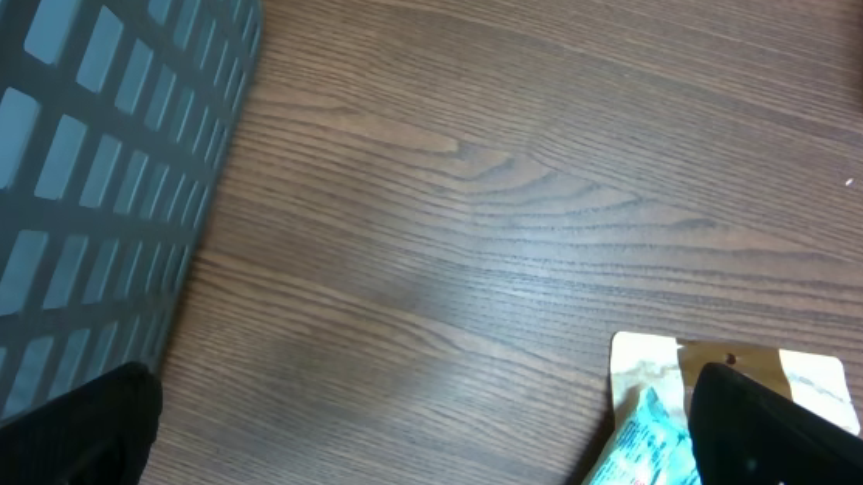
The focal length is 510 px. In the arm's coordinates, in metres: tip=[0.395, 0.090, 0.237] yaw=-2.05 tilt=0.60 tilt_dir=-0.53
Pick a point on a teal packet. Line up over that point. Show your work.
Teal packet: pixel (648, 462)
Going straight down, the gripper lands at: (399, 317)
Error right in the image ≈ 0.148 m
Error up in the image ≈ -0.082 m
Image right, in the arm's axes = (cos(yaw), sin(yaw)) = (cos(-2.05), sin(-2.05)) = (-0.461, -0.887)
Image up, in the arm's axes = (-sin(yaw), cos(yaw)) = (0.887, -0.461)
Move = error right × image right + error up × image up = 0.148 × (-0.461, -0.887) + (-0.082) × (0.887, -0.461) = (-0.141, -0.093) m
Goal = tip + move = (0.395, 0.090) + (-0.141, -0.093) = (0.254, -0.003) m
Distance to move = √((-0.141)² + (-0.093)²) = 0.169 m
Lined up to begin with (within 0.02 m)? 0.169 ≥ 0.02, so no
